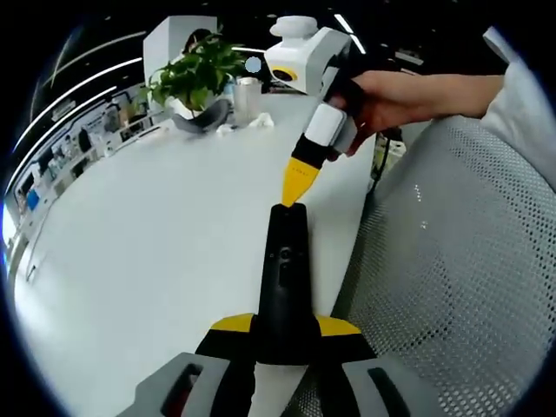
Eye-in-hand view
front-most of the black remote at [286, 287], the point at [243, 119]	black remote at [286, 287]
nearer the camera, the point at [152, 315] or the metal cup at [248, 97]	point at [152, 315]
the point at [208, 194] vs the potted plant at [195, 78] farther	potted plant at [195, 78]
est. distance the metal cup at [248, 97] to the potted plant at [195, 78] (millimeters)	179
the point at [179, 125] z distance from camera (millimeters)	378
